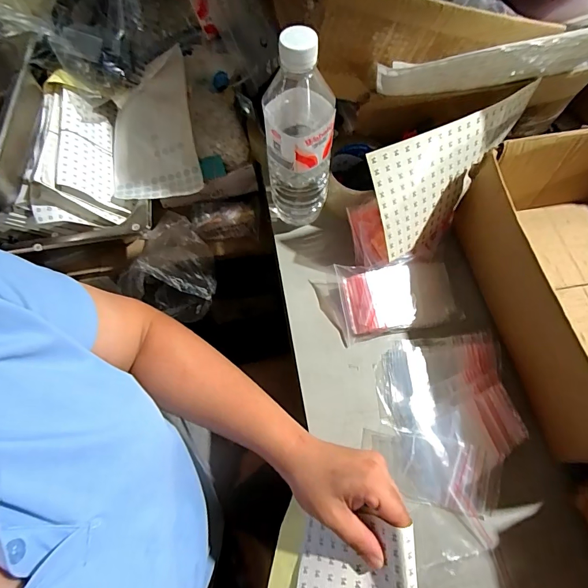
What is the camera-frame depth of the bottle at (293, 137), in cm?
41.5
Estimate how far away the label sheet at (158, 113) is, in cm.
54.9
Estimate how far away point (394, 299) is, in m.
0.44
